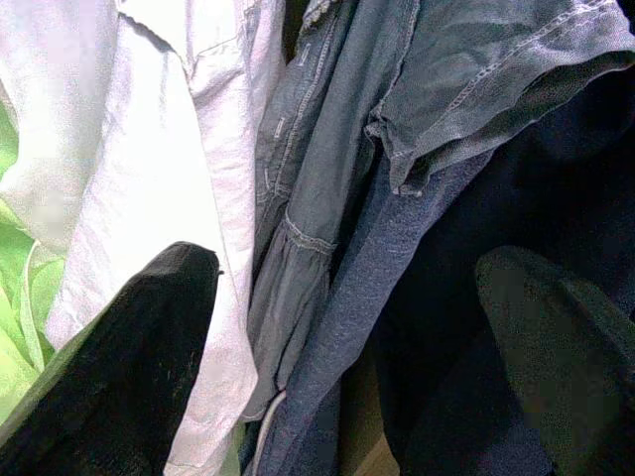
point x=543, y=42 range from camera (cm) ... 13.3
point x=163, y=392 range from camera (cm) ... 7.2
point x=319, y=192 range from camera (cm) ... 28.3
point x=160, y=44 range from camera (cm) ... 13.3
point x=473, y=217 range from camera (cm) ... 20.1
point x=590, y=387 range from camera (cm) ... 6.5
